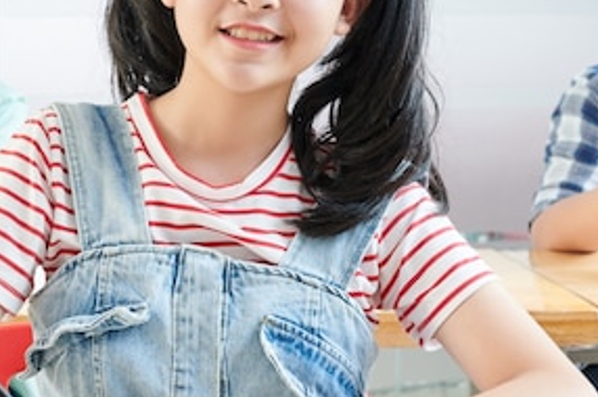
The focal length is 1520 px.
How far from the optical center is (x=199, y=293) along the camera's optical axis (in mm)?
1367

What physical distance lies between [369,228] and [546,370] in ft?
0.77

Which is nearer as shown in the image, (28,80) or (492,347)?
(492,347)

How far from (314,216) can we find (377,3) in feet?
0.89

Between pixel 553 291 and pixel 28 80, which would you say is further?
pixel 28 80

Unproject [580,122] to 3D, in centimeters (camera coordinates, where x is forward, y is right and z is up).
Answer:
(289, 53, 14)

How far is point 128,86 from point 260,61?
263 mm

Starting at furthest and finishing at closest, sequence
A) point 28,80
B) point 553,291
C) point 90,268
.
point 28,80 → point 553,291 → point 90,268

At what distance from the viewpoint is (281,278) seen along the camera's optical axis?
140cm

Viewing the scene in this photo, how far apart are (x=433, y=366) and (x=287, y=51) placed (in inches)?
116

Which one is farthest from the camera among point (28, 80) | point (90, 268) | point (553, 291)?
point (28, 80)

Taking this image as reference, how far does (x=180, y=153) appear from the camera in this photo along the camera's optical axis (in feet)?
5.01

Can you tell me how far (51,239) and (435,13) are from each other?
2.95m

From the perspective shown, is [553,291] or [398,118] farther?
[553,291]

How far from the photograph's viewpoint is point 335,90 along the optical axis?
1.59 meters

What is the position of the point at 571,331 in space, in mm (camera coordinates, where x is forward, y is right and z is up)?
(2115, 380, -185)

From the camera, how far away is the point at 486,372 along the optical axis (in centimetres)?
139

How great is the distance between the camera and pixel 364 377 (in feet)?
4.86

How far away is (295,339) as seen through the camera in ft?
4.53

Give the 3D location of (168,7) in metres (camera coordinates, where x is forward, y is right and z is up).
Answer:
(1.63, -0.14, 0.21)

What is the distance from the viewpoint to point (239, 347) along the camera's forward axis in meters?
1.36

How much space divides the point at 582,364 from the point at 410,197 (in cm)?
113

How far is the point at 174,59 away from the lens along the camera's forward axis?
1.67 metres
